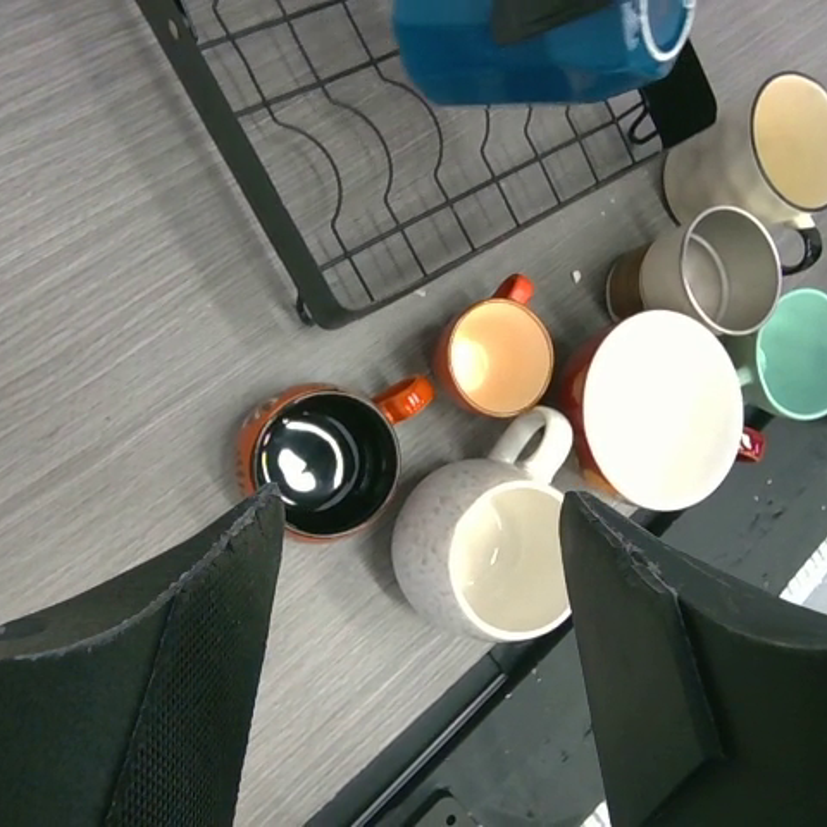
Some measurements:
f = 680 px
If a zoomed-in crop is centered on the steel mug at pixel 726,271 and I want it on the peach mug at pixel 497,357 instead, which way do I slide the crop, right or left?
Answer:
Left.
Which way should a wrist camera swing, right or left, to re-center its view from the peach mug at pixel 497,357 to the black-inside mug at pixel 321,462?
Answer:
Left.
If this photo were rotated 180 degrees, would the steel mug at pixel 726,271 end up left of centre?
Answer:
Yes.
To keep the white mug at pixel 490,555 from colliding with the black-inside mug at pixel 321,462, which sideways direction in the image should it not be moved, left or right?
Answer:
Left.
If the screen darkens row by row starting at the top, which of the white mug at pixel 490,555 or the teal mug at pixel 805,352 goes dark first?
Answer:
The teal mug.
